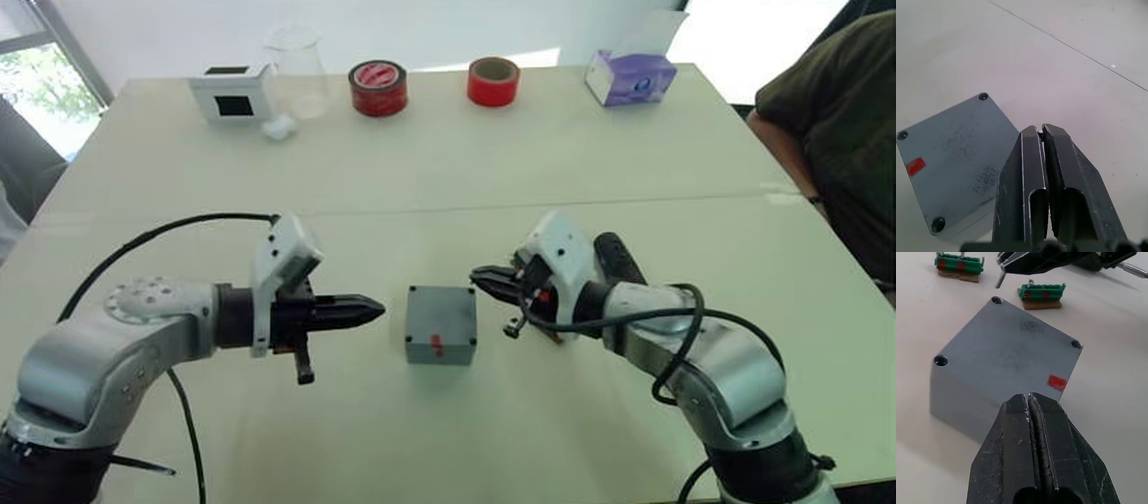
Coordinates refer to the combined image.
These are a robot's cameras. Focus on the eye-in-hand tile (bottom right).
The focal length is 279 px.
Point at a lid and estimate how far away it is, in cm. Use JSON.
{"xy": [1006, 346], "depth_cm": 16.6}
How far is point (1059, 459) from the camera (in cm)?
6.3
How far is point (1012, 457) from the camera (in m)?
0.063
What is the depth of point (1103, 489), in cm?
6.1
